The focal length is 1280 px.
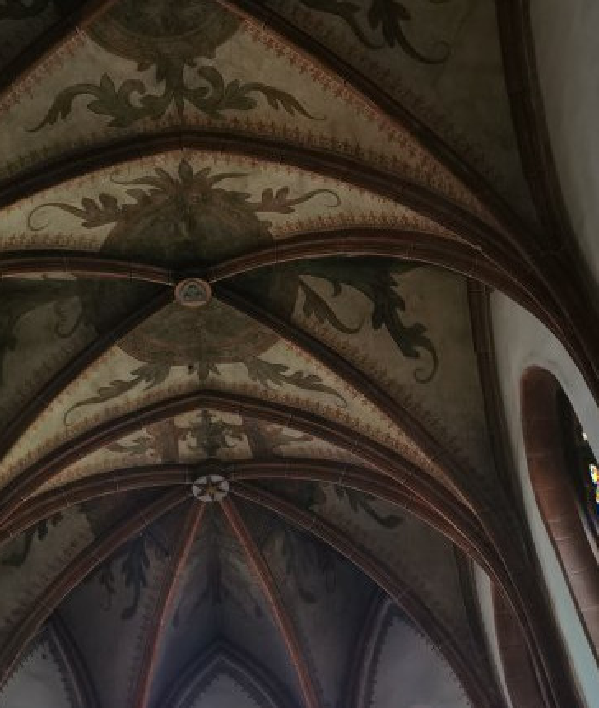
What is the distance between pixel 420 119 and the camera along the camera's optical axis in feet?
34.3

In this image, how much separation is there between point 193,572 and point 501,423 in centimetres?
553

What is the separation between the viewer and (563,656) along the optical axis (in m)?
11.1

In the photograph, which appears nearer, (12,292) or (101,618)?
(12,292)

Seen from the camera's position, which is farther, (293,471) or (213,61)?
(293,471)

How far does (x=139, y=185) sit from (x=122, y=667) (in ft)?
22.3

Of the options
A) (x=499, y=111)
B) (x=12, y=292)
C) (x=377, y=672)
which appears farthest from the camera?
(x=377, y=672)

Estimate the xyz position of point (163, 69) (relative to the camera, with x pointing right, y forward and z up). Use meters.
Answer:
(-1.15, 10.72, 2.41)

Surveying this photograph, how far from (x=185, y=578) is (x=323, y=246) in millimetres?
6008

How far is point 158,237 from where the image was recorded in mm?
12132

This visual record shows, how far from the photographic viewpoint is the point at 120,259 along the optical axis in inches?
475

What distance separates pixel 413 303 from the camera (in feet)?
41.4

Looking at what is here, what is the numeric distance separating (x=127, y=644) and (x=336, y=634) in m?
2.56

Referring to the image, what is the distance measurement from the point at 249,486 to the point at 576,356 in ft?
22.0

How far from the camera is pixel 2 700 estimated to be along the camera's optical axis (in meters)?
14.5

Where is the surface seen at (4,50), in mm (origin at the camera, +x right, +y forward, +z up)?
(-2407, 10231, 2473)

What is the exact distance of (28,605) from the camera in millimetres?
14405

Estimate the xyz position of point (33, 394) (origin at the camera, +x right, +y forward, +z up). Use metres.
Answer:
(-2.63, 12.62, -0.40)

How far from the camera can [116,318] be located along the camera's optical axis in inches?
502

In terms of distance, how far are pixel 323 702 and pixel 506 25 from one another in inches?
344

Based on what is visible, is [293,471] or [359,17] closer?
[359,17]

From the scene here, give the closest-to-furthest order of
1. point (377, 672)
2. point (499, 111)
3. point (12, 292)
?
point (499, 111)
point (12, 292)
point (377, 672)

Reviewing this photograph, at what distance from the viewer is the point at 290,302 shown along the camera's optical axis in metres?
12.8
